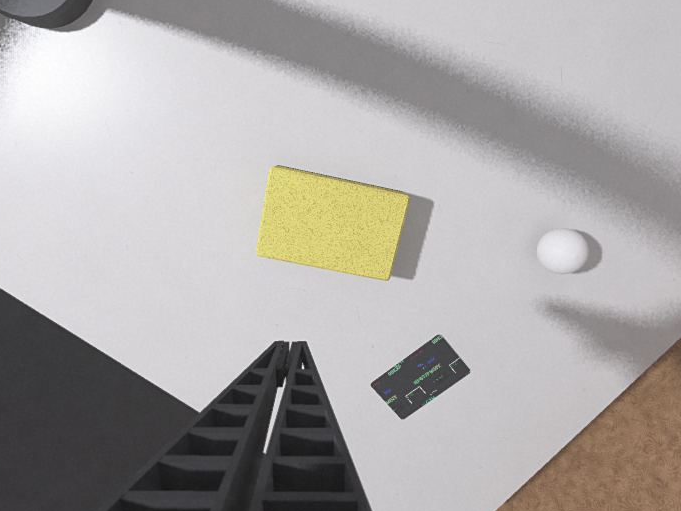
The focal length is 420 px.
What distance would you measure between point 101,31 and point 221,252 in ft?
0.642

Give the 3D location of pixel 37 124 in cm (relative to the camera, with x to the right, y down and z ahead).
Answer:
(-24.8, -10.7, 34.1)

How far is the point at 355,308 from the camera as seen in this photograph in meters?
0.389

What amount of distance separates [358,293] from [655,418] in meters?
0.466

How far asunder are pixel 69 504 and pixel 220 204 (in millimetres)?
471

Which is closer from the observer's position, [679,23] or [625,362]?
[679,23]

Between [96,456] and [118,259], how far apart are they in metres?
0.406

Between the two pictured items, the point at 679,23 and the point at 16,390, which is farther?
the point at 16,390

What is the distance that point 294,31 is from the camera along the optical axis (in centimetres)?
32.5

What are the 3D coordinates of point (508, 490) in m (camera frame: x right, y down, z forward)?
(0.181, 0.252, 0.448)

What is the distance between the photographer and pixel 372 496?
0.447m

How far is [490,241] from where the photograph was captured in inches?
14.71

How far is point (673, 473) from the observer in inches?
19.35

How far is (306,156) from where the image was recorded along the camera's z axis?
351mm

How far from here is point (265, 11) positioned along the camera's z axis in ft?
1.053

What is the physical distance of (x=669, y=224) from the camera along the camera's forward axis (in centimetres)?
37.2
